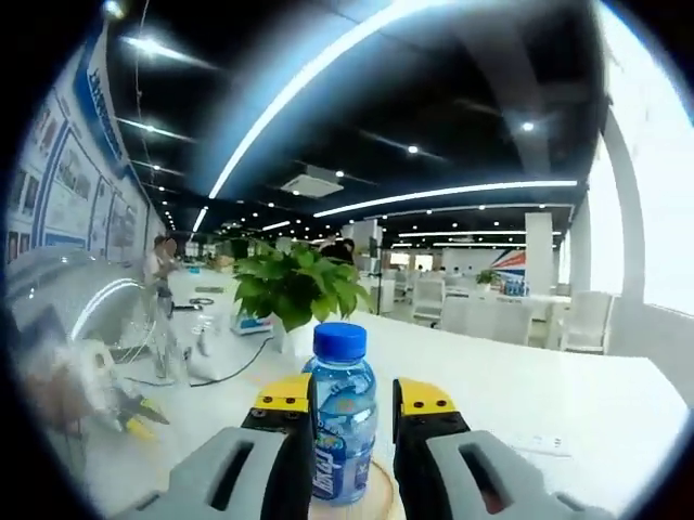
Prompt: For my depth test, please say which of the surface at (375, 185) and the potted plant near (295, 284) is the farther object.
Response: The surface at (375, 185).

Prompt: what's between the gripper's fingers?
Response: a blue-capped plastic bottle

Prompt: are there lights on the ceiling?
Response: yes, there are

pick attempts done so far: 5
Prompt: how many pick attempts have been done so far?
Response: 5 pick attempts

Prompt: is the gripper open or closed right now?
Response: it's open, with its fingers apart.

